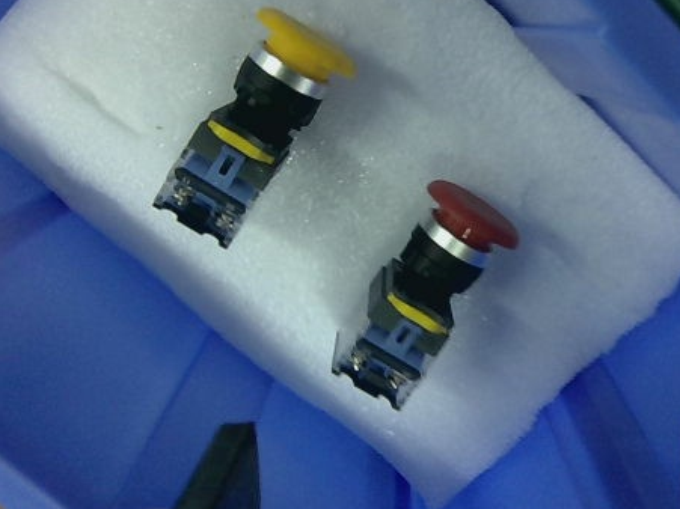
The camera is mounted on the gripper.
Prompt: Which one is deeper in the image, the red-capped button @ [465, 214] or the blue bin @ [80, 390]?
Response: The red-capped button, by depth.

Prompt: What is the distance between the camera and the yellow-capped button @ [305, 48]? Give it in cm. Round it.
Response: The camera is 23 cm from the yellow-capped button @ [305, 48].

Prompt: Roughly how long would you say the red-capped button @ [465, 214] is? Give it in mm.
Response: I'd put the red-capped button @ [465, 214] at 37 mm.

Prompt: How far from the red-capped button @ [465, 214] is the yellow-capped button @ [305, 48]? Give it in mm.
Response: roughly 79 mm

